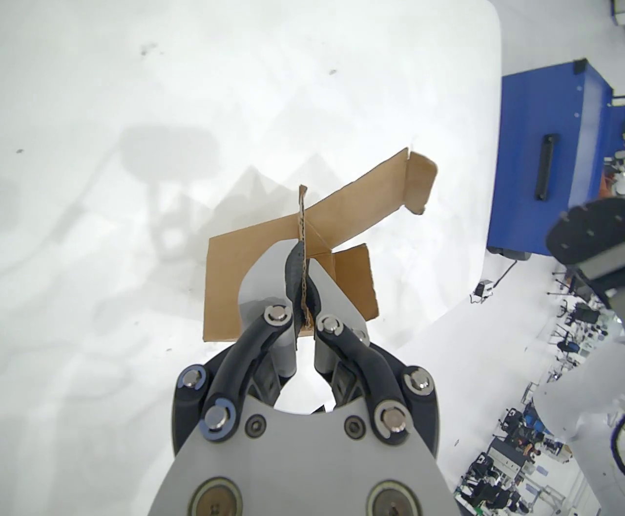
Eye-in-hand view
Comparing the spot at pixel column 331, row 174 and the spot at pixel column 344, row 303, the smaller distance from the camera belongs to the spot at pixel column 344, row 303.
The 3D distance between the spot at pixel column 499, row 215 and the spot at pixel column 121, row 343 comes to 755 millimetres.
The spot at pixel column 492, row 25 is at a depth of 371 millimetres.
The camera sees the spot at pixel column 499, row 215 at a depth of 550 millimetres.
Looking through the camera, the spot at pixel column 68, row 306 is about 174 millimetres away.
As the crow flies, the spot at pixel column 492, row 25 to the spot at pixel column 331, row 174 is 460 millimetres.
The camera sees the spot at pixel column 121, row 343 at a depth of 201 millimetres.
